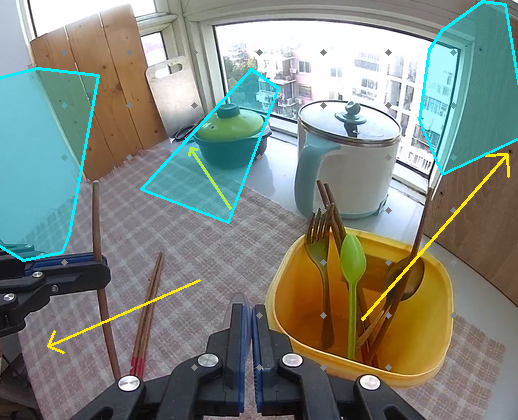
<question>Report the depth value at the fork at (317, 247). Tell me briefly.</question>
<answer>Maybe 20.8 cm.</answer>
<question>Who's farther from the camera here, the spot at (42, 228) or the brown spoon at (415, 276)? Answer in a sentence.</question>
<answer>The spot at (42, 228) is further.</answer>
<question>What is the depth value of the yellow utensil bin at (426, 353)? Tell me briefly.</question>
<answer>14.3 cm.</answer>
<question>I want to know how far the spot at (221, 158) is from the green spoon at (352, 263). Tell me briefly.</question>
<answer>Somewhere around 39.4 cm.</answer>
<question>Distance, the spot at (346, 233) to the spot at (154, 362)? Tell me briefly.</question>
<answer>Roughly 27.0 cm.</answer>
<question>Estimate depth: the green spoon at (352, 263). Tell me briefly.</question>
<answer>Roughly 19.2 cm from the viewpoint.</answer>
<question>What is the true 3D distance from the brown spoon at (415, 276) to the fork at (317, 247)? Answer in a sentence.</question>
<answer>It's about 9.8 cm.</answer>
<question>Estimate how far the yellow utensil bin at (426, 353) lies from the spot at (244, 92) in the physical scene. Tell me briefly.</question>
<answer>Straight line: 76.2 cm.</answer>
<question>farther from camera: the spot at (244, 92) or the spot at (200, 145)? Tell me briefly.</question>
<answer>Probably the spot at (244, 92).</answer>
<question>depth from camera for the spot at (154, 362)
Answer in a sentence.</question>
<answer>I'd estimate 25.2 cm.</answer>
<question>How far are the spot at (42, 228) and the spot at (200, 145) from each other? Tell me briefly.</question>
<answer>Around 46.7 cm.</answer>
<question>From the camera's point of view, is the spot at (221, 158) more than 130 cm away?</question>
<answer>Nope.</answer>
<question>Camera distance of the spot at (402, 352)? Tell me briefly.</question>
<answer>Roughly 19.4 cm from the viewpoint.</answer>
